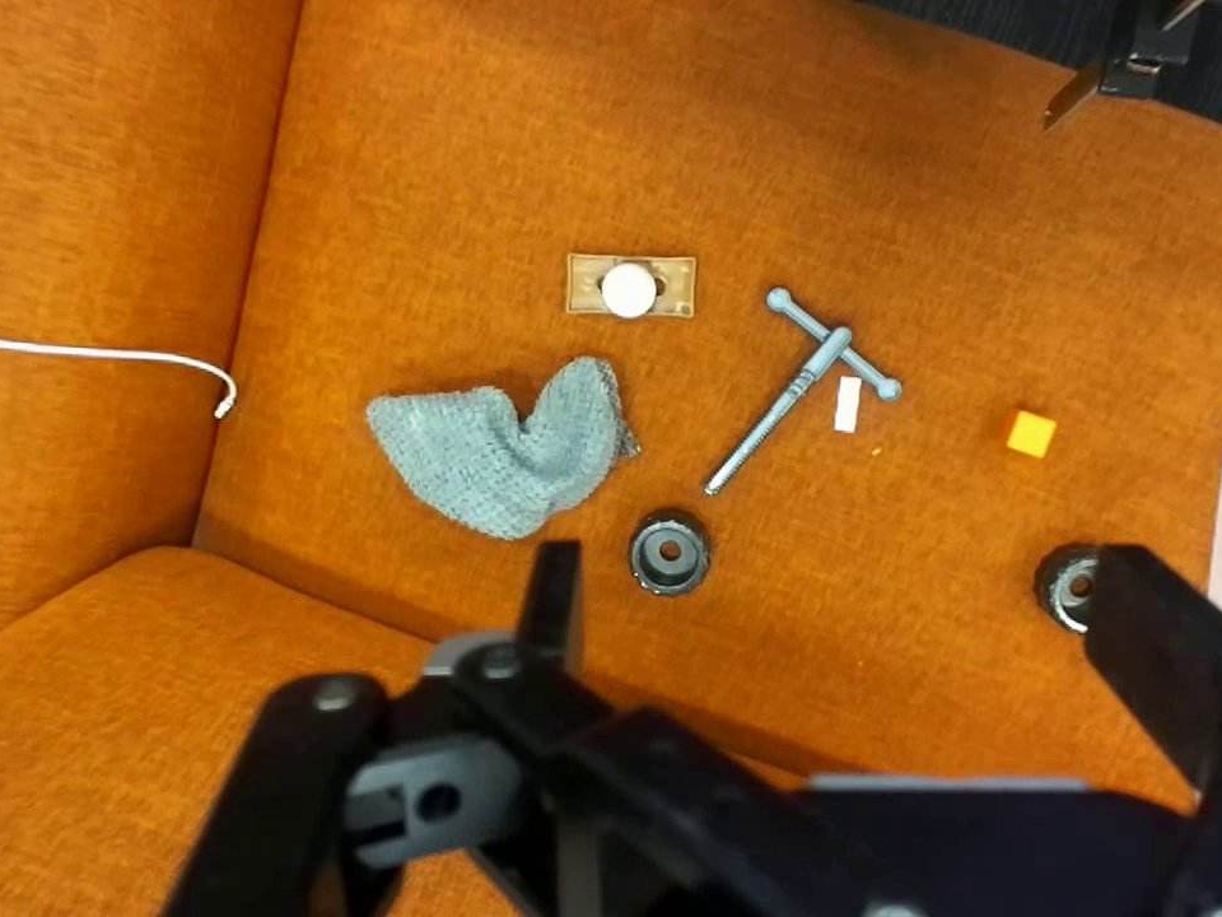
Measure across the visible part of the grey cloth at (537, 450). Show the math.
Physical span ≈ 17.0 cm
Opposite edges: (402, 477), (630, 432)
Span in the image = √((630 − 402)² + (477 − 432)²) = 232 px
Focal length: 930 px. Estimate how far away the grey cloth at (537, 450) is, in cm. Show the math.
Depth = focal length × physical span ÷ span in the image = 930 × 17.0 ÷ 232 = 68.1 cm
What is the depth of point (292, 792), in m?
0.092
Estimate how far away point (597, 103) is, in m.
0.675
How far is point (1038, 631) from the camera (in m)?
0.673
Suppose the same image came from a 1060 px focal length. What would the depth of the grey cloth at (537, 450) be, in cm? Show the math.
Depth = focal length × physical span ÷ span in the image = 1060 × 17.0 ÷ 232 = 77.7 cm
